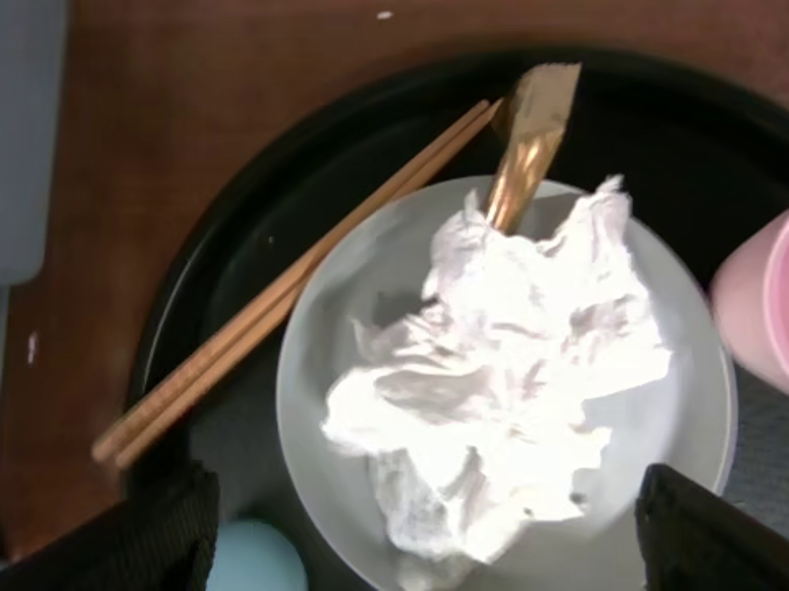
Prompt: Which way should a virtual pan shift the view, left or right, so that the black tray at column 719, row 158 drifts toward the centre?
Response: Right.

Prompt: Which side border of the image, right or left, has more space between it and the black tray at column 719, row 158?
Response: Left.

